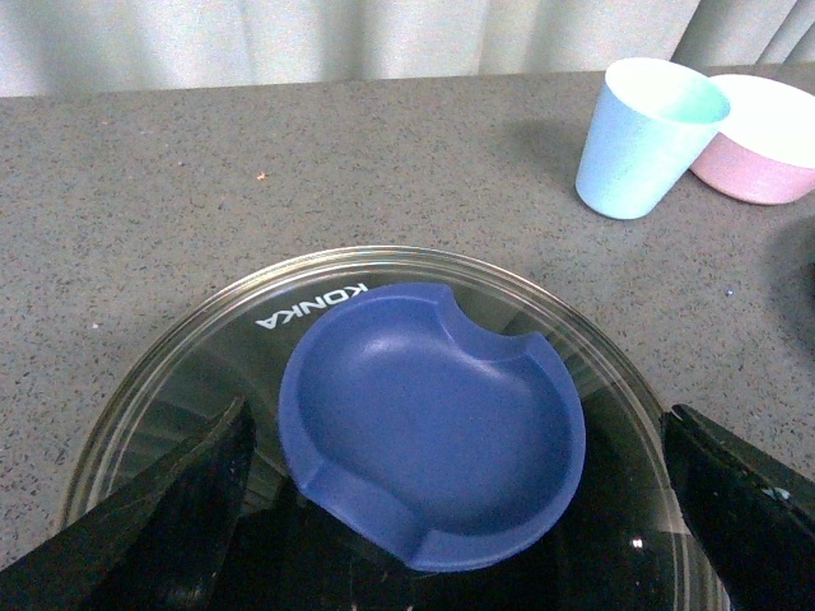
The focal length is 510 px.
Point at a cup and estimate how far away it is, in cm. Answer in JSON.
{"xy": [627, 159], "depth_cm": 31.0}
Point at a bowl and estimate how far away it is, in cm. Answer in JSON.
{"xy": [434, 429], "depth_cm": 10.2}
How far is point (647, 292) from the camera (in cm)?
31.1
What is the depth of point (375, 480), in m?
0.09
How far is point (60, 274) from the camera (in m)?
0.28
